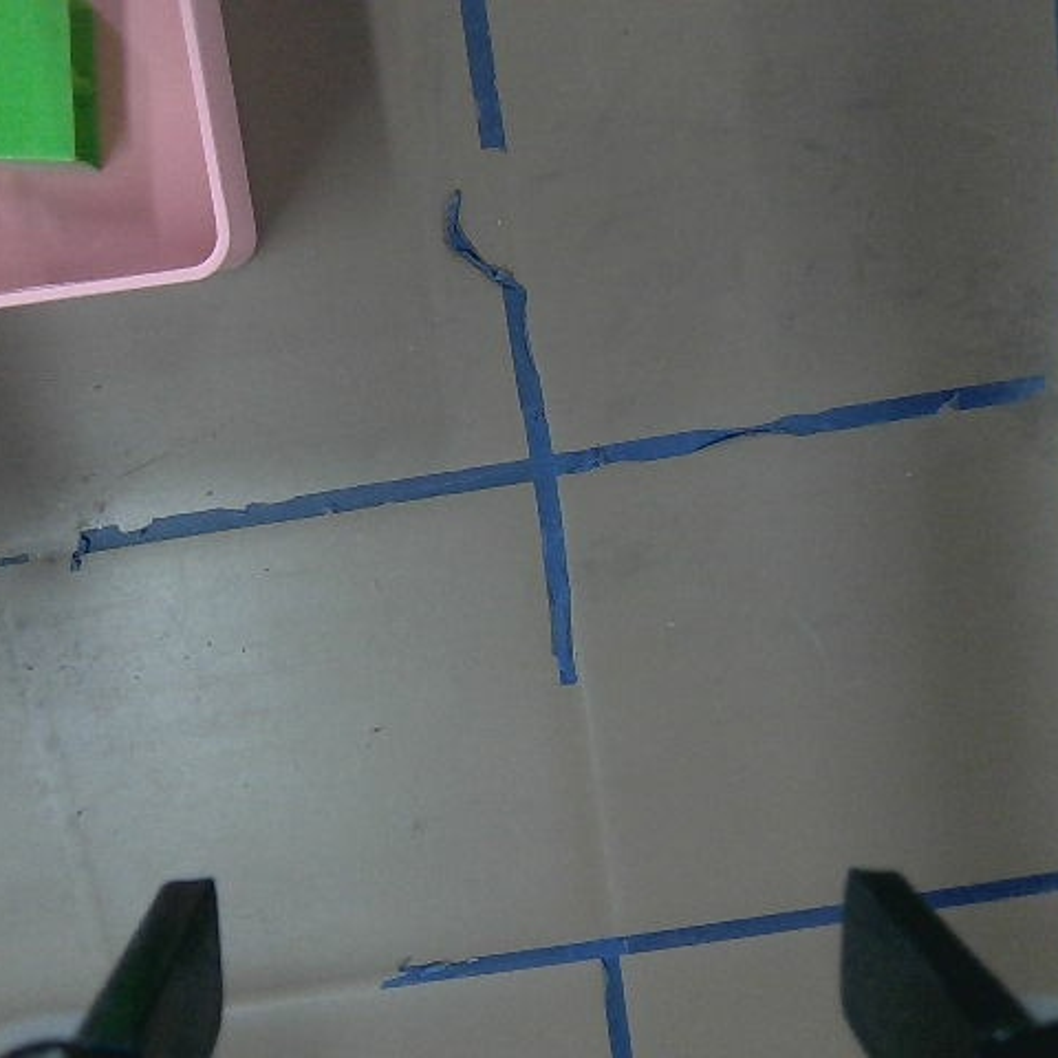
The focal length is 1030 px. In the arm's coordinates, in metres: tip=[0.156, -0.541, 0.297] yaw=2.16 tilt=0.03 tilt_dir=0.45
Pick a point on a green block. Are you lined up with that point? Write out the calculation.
Green block: at (16, 76)
Spot straight below the gripper: (480, 560)
Gap right in the picture ≈ -0.174 m
Gap up in the picture ≈ 0.199 m
Picture right, in the arm's axes = (cos(yaw), sin(yaw)) = (cos(2.16), sin(2.16)) = (-0.556, 0.831)
Picture up, in the arm's axes = (-sin(yaw), cos(yaw)) = (-0.831, -0.556)
Move = gap right * picture right + gap up * picture up = -0.174 * (-0.556, 0.831) + 0.199 * (-0.831, -0.556) = (-0.069, -0.255) m
New position = tip + move = (0.156, -0.541) + (-0.069, -0.255) = (0.087, -0.796) m
Distance to move = sqrt((-0.069)^2 + (-0.255)^2) = 0.264 m
Lined up (within 0.02 m)? 0.264 >= 0.02, so no
